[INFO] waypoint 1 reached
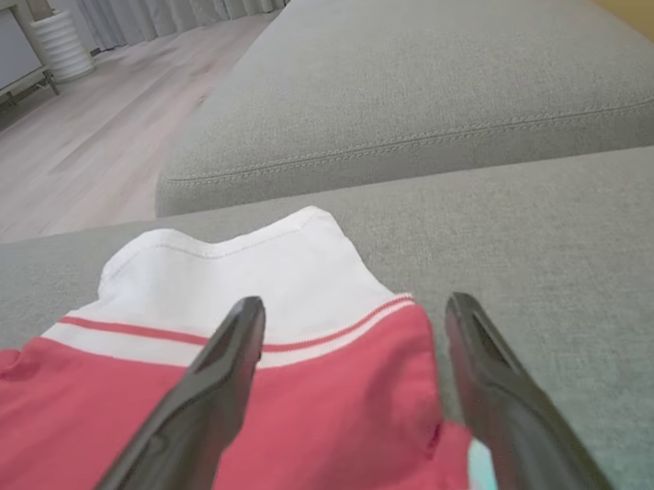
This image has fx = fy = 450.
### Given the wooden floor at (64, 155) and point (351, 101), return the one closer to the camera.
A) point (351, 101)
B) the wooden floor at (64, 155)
A

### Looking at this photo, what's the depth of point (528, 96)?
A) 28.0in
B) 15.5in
B

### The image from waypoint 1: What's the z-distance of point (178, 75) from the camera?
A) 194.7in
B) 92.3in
B

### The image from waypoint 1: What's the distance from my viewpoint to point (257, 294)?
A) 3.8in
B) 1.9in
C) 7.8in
C

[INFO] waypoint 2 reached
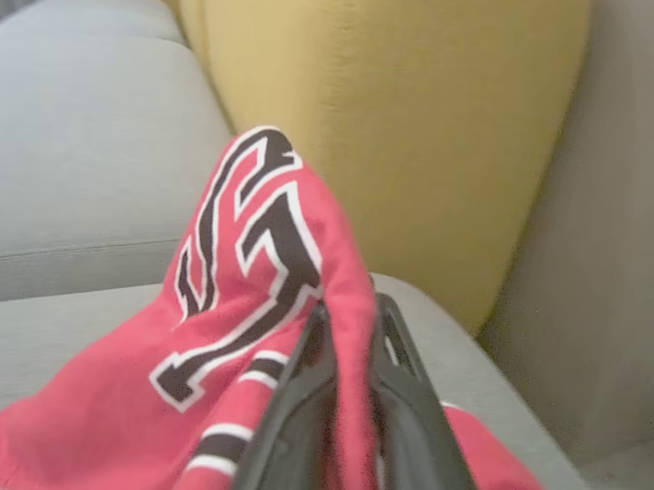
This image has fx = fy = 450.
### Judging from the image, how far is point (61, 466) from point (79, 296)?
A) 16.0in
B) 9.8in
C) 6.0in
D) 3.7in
B

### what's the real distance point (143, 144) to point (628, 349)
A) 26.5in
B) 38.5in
A

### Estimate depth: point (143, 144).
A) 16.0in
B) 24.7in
B

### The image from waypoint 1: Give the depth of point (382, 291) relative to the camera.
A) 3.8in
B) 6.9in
B

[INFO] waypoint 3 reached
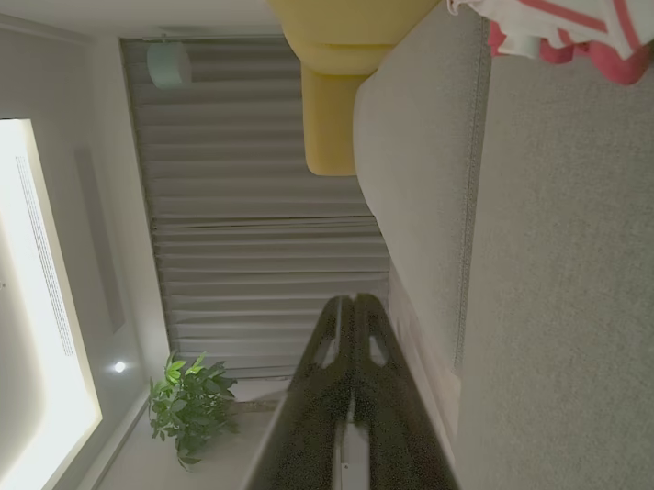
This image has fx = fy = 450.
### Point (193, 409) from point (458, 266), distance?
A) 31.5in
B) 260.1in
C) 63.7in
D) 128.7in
D

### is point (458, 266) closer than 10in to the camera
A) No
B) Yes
A

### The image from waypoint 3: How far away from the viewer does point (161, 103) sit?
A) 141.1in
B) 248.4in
A

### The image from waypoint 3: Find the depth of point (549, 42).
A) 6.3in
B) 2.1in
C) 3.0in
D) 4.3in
A

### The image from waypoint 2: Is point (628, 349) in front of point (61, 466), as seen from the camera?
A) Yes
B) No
B

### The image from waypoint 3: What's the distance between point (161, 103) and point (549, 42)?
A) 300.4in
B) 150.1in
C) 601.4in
B

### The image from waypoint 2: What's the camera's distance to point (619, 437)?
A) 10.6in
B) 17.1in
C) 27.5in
C

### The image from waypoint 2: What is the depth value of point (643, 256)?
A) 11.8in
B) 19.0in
B

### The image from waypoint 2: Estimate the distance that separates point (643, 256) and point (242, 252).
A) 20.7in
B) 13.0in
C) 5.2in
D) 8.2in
A

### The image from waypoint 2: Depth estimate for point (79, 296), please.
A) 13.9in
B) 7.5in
A

